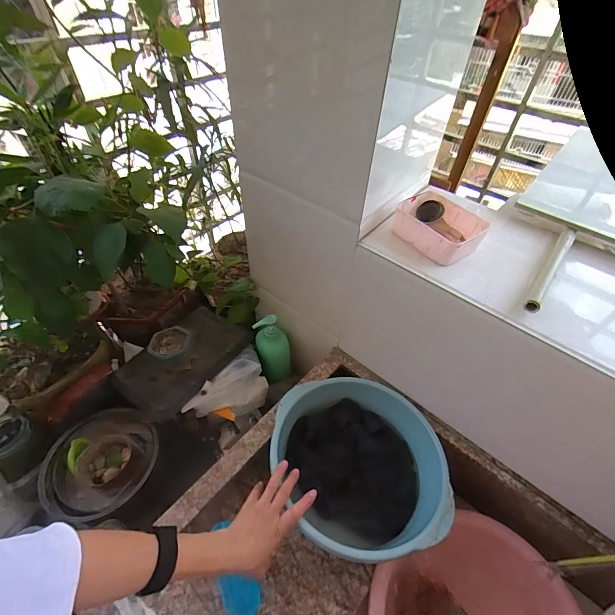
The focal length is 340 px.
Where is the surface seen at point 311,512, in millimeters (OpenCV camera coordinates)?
(7, 360, 589)

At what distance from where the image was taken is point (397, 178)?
1.801ft

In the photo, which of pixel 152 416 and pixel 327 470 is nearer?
pixel 327 470

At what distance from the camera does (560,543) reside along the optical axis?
1.943 ft

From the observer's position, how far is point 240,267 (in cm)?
104.9

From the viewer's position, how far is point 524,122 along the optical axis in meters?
0.873

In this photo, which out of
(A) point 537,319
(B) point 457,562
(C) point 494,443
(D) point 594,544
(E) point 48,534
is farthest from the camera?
(C) point 494,443

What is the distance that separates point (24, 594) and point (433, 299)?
658 mm

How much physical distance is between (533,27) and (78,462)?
138.0 cm

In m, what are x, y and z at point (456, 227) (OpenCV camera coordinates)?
(0.243, -0.130, 0.548)

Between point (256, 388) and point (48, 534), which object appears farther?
point (256, 388)

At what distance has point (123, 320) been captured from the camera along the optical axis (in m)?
0.874

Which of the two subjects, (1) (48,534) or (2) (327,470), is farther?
(2) (327,470)

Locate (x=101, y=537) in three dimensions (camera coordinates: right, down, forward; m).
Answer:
(-0.209, 0.233, 0.341)

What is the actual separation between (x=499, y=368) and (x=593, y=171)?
1.932ft

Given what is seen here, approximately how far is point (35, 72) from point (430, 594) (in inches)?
44.93

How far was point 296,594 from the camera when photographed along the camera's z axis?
0.523m

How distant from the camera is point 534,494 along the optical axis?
572mm

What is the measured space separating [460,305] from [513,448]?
1.066ft

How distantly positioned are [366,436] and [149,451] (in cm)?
49.9

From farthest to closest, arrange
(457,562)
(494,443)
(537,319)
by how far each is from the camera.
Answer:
1. (494,443)
2. (457,562)
3. (537,319)

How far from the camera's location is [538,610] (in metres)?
0.542

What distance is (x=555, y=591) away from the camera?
54.2 centimetres
